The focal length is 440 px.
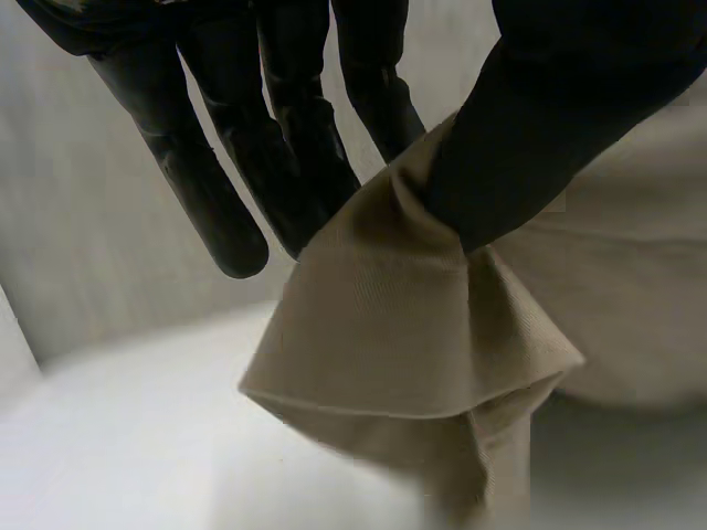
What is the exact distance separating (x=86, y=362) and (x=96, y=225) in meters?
0.208

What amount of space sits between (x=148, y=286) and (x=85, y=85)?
0.308 metres

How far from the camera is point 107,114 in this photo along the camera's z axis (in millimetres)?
627

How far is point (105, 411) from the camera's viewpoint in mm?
456

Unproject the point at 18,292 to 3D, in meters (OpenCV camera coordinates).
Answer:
(-0.516, 0.036, 0.659)

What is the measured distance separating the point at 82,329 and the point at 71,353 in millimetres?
53

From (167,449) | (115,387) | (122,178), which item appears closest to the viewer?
(167,449)

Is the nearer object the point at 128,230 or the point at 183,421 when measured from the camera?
the point at 183,421

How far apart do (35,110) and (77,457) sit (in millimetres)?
495

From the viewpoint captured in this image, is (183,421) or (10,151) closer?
(183,421)

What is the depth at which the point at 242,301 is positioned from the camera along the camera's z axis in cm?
72.7

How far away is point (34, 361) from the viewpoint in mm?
655

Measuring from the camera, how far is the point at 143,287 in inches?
27.52

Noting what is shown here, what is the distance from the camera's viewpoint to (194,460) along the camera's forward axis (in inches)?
13.77

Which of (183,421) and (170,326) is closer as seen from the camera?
(183,421)

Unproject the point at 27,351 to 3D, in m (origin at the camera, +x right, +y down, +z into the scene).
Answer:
(-0.495, 0.126, 0.649)

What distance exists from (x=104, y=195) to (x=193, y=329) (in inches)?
9.64

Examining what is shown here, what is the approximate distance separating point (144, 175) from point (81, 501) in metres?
0.476

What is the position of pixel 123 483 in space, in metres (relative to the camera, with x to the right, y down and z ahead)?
(-0.182, 0.169, 0.338)

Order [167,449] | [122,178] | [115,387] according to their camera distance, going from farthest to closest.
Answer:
[122,178] > [115,387] > [167,449]

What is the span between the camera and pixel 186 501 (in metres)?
0.307

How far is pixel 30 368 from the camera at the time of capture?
63.3 centimetres

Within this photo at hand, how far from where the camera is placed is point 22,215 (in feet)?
2.085
